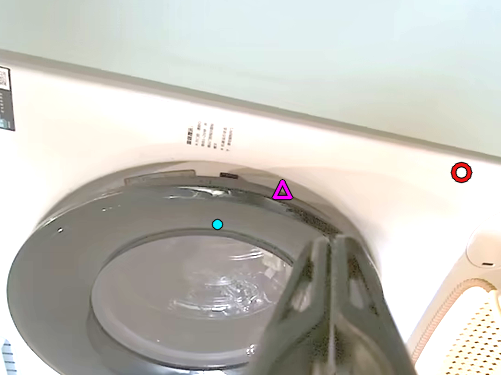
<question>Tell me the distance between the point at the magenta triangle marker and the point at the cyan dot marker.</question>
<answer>About 8.4cm apart.</answer>
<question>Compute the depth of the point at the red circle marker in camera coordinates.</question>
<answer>Approximately 51.3cm.</answer>
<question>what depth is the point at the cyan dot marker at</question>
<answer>Around 53.4cm.</answer>
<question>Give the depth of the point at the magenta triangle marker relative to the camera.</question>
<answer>Roughly 53.1cm from the viewpoint.</answer>
